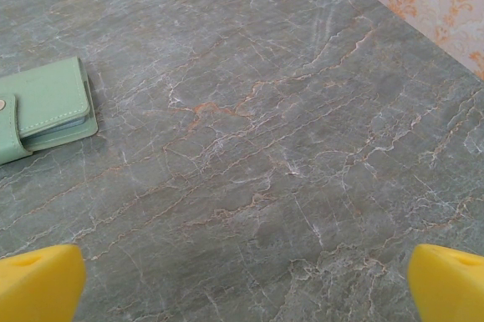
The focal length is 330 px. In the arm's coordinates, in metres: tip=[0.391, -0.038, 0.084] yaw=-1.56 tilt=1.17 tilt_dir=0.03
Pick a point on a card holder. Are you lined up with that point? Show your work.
Card holder: pixel (28, 111)
Spot straight below the gripper: (254, 317)
Offset right in the picture ≈ -0.141 m
Offset up in the picture ≈ 0.115 m
Picture right, in the arm's axes = (cos(yaw), sin(yaw)) = (cos(-1.56), sin(-1.56)) = (0.011, -1.000)
Picture up, in the arm's axes = (-sin(yaw), cos(yaw)) = (1.000, 0.011)
Move = offset right × picture right + offset up × picture up = -0.141 × (0.011, -1.000) + 0.115 × (1.000, 0.011) = (0.113, 0.142) m
Goal = tip + move = (0.391, -0.038) + (0.113, 0.142) = (0.504, 0.104) m
Distance to move = √(0.113² + 0.142²) = 0.181 m
Lined up (within 0.02 m)? 0.181 ≥ 0.02, so no
